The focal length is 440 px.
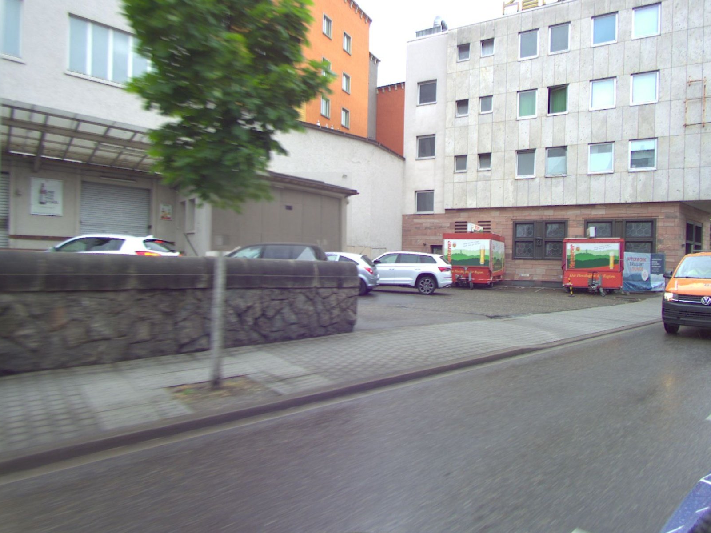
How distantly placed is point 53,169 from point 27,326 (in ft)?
44.1

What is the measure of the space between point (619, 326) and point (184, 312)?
999cm

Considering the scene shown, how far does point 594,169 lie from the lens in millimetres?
23404

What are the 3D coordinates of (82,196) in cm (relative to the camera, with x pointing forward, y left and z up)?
(1694, 1042, 259)

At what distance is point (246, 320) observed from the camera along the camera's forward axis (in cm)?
703

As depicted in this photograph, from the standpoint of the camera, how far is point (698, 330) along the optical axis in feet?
31.5

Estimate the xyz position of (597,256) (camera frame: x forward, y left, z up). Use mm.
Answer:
(20080, -11092, 441)

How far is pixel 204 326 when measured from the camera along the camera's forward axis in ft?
21.6

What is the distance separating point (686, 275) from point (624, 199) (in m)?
14.3

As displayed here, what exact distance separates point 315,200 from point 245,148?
15.0 meters

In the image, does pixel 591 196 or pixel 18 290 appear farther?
pixel 591 196

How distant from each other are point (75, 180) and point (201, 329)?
13349 mm

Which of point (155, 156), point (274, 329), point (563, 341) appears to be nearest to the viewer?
point (155, 156)

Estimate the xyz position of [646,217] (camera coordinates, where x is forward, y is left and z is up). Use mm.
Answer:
(22454, -14925, 2402)

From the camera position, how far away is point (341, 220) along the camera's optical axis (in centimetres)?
1993

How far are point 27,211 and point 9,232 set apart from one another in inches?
35.9

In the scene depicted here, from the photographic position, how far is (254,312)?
23.3ft

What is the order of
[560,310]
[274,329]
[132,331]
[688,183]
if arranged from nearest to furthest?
[132,331] < [274,329] < [560,310] < [688,183]

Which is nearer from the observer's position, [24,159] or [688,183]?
[24,159]

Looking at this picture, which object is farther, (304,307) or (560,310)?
(560,310)

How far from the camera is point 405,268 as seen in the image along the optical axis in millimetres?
17525

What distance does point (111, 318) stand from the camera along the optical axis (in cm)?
583

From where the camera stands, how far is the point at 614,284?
19.8 metres
